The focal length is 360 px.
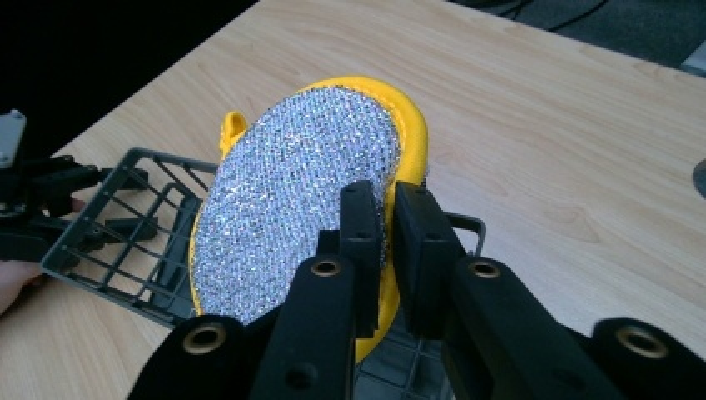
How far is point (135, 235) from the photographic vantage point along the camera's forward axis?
25.8cm

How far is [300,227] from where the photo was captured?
120 millimetres

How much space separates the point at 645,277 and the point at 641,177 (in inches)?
2.96

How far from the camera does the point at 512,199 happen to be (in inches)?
10.56

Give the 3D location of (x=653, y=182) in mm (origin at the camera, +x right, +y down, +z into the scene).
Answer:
(210, -12, 250)

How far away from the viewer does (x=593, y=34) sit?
3.680ft

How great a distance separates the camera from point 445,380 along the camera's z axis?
0.196 m

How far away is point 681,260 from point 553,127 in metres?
0.126

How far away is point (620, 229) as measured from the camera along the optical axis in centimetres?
23.9

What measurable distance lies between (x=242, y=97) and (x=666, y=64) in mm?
1200

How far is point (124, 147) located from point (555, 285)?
0.441 m

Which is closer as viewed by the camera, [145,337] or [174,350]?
[174,350]

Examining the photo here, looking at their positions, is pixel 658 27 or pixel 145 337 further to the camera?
pixel 658 27

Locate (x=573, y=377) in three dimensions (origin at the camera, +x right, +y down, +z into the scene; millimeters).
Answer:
(29, 24, 48)

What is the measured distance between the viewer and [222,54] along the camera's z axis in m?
0.457

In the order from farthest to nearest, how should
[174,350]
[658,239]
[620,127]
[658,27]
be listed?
1. [658,27]
2. [620,127]
3. [658,239]
4. [174,350]

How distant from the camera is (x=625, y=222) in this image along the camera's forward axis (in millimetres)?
241

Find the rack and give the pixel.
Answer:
[125,225]
